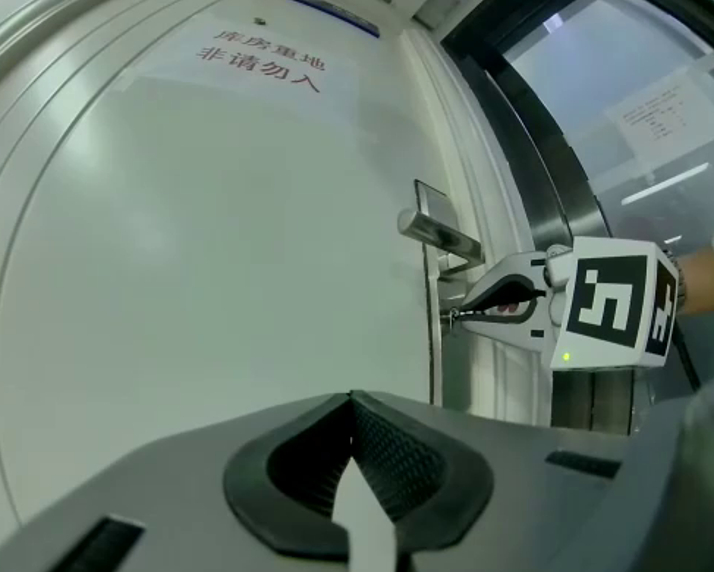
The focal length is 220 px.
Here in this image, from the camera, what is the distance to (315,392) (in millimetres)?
171

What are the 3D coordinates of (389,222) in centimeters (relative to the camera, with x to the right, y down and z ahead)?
(3.8, -7.6, 25.6)

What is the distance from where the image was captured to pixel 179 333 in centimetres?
13.0

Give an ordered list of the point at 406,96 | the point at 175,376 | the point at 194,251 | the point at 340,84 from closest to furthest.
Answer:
the point at 175,376, the point at 194,251, the point at 340,84, the point at 406,96

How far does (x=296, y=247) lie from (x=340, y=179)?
10.2cm

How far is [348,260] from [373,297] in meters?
0.044

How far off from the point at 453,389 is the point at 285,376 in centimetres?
20.1

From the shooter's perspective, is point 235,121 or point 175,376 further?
point 235,121

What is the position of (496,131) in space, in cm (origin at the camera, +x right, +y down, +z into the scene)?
(45.6, -49.9, 56.9)

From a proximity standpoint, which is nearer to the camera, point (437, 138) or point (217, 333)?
point (217, 333)

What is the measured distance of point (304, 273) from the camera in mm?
189

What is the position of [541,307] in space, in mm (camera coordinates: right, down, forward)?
(161, 18, 162)

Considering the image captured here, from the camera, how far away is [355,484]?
6.46 inches

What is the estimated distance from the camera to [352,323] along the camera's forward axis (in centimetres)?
20.3

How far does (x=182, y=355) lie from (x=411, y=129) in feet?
1.475

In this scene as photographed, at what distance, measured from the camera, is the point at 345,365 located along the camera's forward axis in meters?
0.189

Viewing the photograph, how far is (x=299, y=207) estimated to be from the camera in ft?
0.658

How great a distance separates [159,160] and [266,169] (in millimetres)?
101

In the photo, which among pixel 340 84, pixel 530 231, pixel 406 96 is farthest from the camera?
pixel 530 231

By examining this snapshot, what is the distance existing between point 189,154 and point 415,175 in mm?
290

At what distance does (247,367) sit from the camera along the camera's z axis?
0.489ft

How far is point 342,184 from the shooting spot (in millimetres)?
234

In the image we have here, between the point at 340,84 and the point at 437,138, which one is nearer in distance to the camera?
the point at 340,84
